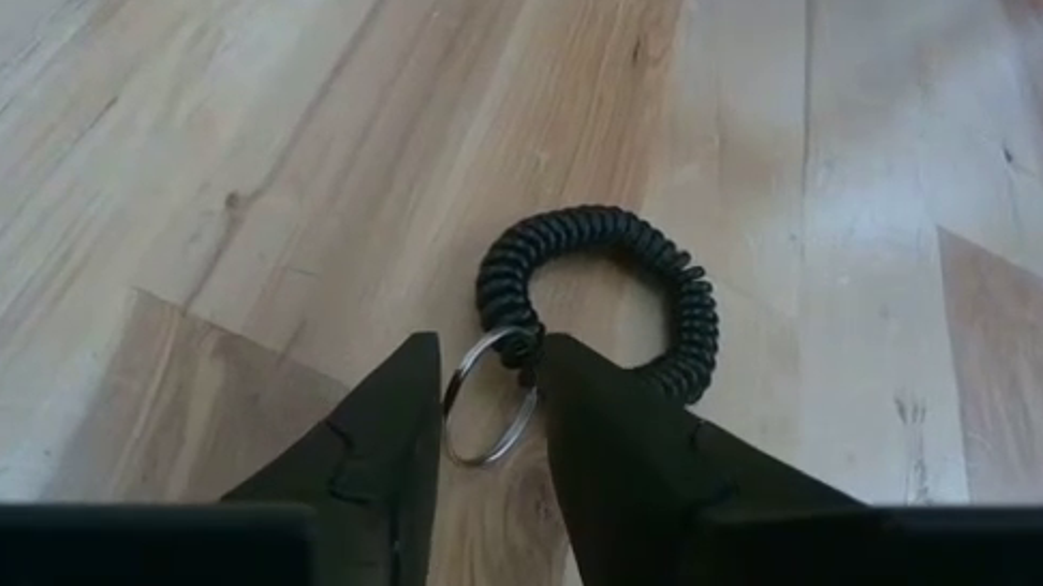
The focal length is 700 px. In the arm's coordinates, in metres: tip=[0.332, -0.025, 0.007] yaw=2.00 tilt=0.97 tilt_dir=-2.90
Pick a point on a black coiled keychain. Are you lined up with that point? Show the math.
Black coiled keychain: pixel (591, 228)
Where the gripper would land if lowered vertically: (462, 408)
Offset right in the image ≈ 0.026 m
Offset up in the image ≈ 0.038 m
Image right, in the arm's axes = (cos(yaw), sin(yaw)) = (cos(2.00), sin(2.00)) = (-0.416, 0.909)
Image up, in the arm's axes = (-sin(yaw), cos(yaw)) = (-0.909, -0.416)
Move = offset right * image right + offset up * image up = 0.026 * (-0.416, 0.909) + 0.038 * (-0.909, -0.416) = (-0.045, 0.008) m
New position = tip + move = (0.332, -0.025) + (-0.045, 0.008) = (0.287, -0.017) m
Length of the move = sqrt((-0.045)^2 + 0.008^2) = 0.046 m
Lined up (within 0.02 m)? 0.046 >= 0.02, so no
